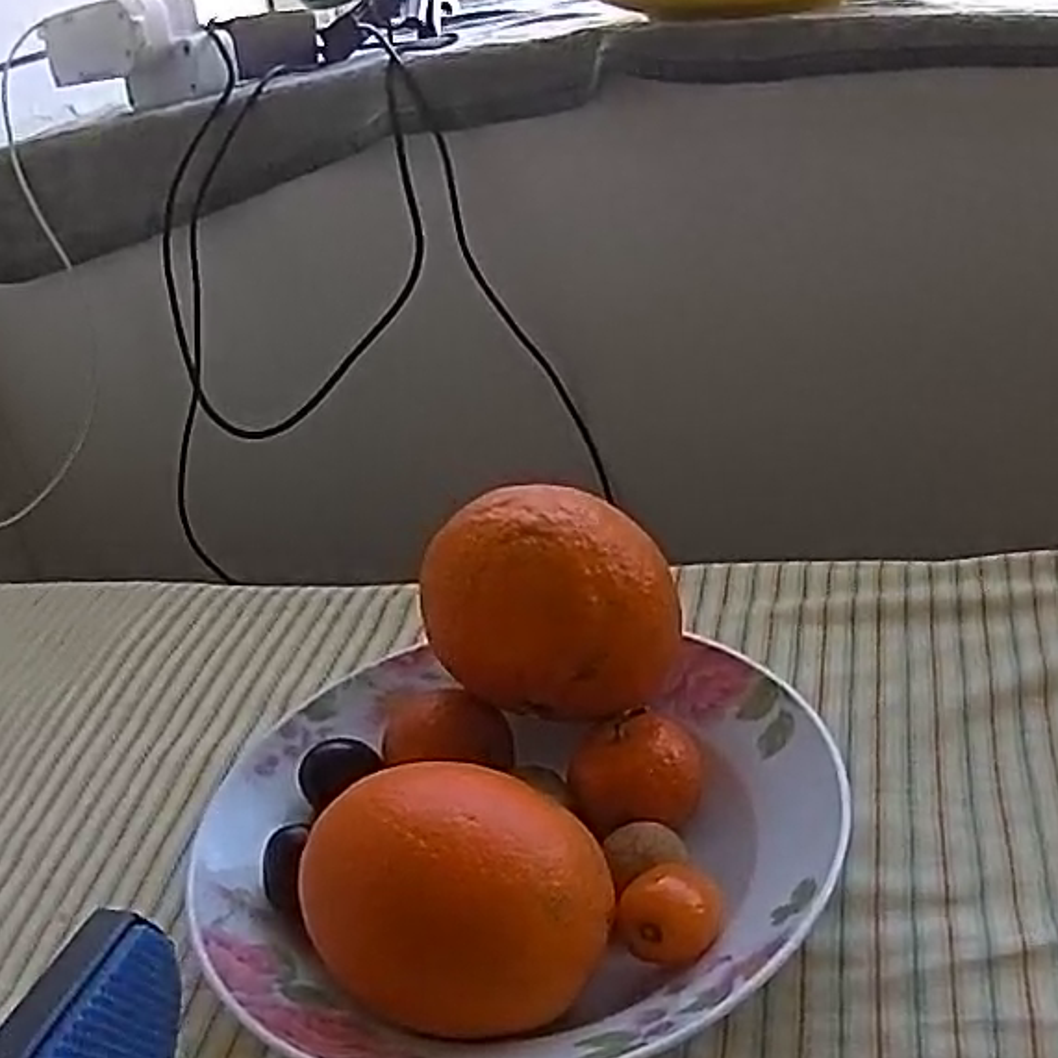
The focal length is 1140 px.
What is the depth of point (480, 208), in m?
0.559
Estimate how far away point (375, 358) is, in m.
0.613
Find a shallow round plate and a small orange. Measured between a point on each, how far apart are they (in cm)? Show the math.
Shallow round plate: at (773, 827), depth ≈ 29.5 cm
Small orange: at (638, 768), depth ≈ 30.3 cm
Gap in the image plane ≈ 3.9 cm
Depth gap = 30.3 - 29.5 = 0.8 cm
Total distance = √(gap in the image plane² + depth gap²) = √(3.9² + 0.8²) = 4.0 cm
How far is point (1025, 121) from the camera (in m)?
0.495
